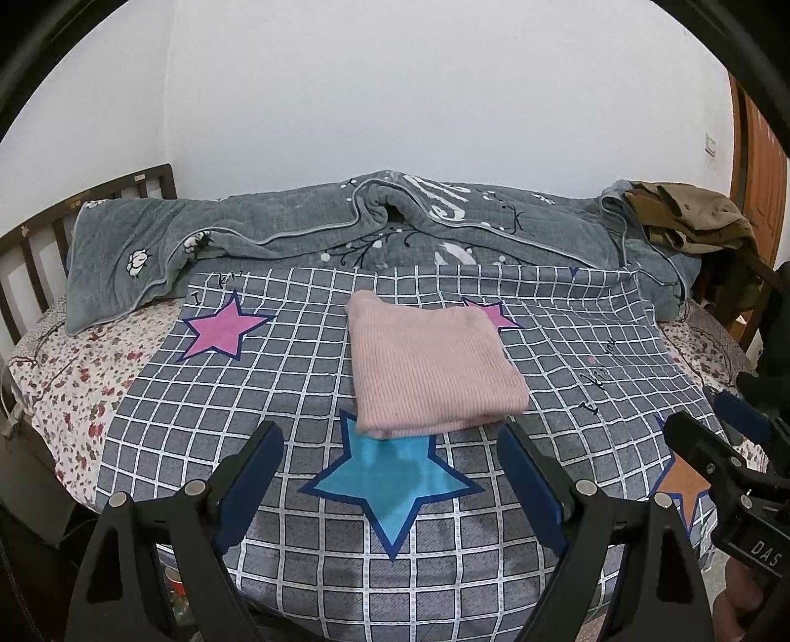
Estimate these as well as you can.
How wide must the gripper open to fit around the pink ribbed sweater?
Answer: Probably around 182 millimetres.
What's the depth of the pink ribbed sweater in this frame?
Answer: Estimated at 321 millimetres.
